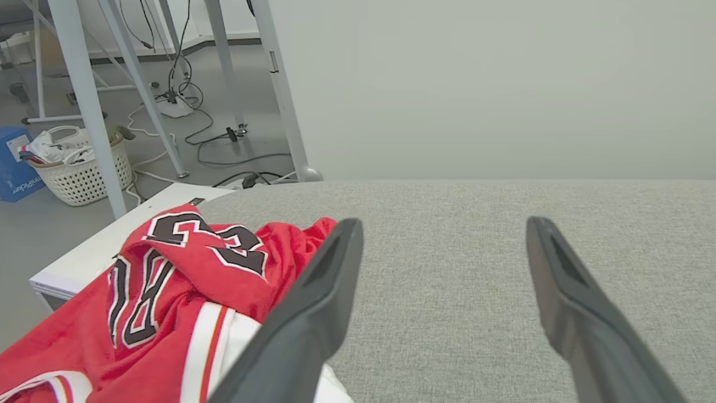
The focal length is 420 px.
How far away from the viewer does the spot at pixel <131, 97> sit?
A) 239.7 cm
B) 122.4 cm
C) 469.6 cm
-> A
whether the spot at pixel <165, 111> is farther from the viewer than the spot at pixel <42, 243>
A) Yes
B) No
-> A
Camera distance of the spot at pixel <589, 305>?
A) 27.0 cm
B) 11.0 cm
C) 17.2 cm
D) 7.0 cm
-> D
